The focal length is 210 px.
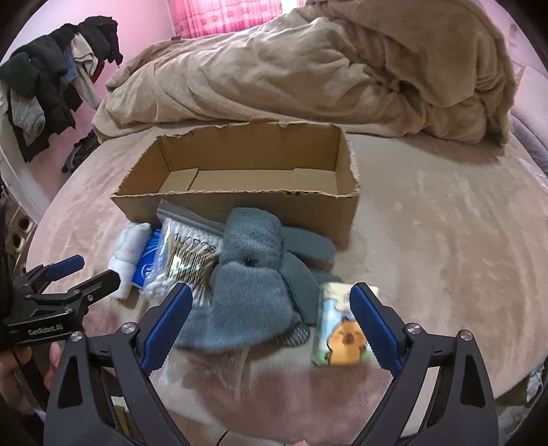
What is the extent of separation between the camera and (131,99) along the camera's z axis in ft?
1.371

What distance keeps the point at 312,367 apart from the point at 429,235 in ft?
0.621

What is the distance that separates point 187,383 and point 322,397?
11.9 cm

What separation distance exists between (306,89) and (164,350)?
384 mm

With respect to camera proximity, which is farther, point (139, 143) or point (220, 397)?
point (139, 143)

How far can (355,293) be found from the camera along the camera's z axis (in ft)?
0.343

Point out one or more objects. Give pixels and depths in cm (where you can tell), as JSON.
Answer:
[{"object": "crumpled beige blanket", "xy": [325, 75], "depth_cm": 28.0}, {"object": "orange cartoon animal", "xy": [342, 329], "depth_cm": 13.4}, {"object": "open brown corrugated cardboard box", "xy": [239, 185]}, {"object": "grey-blue fleecy socks", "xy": [253, 284], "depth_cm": 12.6}]

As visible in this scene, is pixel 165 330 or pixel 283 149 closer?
pixel 165 330

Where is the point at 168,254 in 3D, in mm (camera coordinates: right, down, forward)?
(-86, 24, 161)

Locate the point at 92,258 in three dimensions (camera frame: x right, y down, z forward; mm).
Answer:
(-261, 50, 225)

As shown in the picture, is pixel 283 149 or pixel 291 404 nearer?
pixel 291 404

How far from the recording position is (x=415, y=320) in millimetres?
146

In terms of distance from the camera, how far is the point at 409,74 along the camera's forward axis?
24.5 cm

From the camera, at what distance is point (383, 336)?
2.78 inches

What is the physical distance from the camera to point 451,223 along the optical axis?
0.198 m

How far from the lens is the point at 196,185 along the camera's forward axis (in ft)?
0.895

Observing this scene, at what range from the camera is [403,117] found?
313 millimetres

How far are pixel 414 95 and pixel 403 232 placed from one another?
30.8cm
